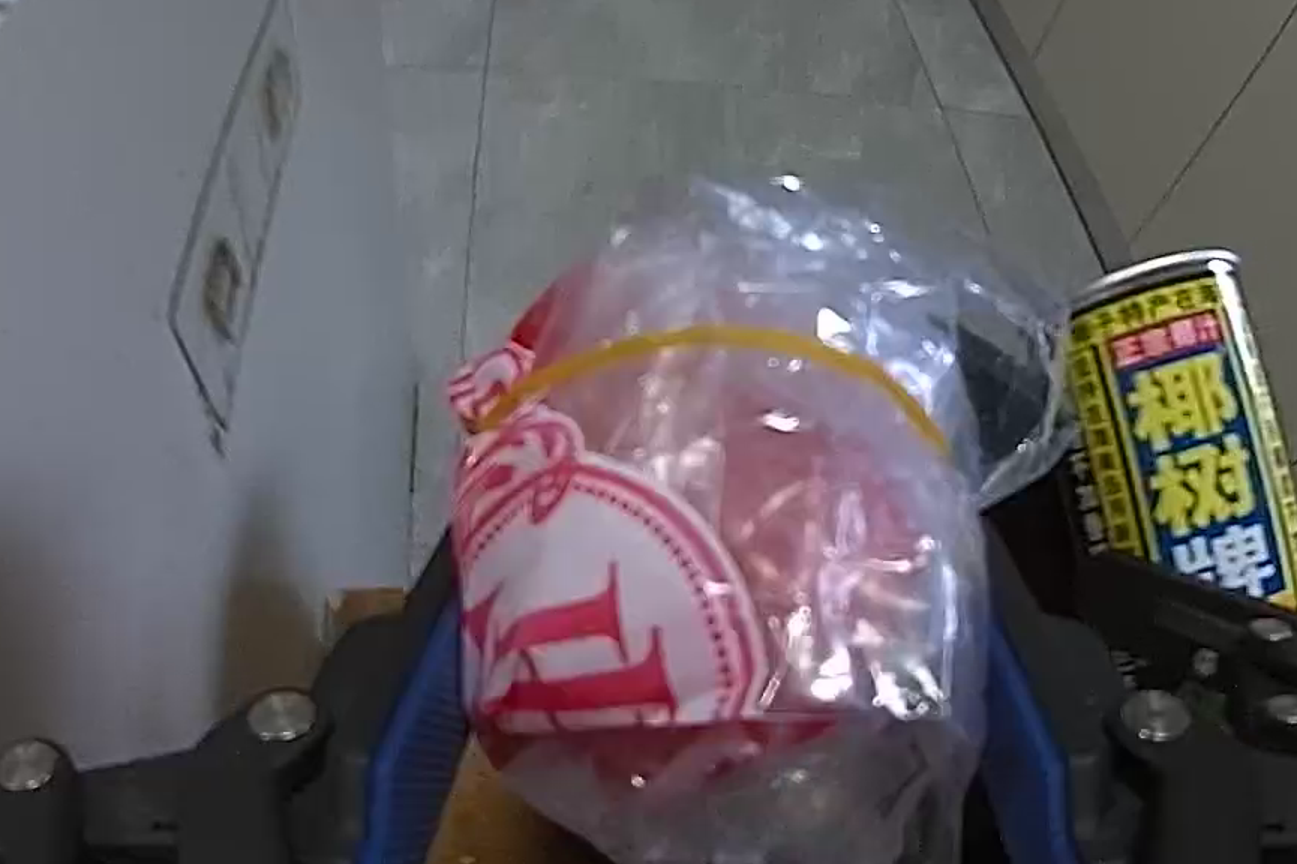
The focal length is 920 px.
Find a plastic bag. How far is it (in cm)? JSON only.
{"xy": [735, 461], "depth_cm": 9.6}
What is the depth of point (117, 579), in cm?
18.8
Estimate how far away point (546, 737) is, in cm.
9.0
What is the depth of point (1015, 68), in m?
1.626
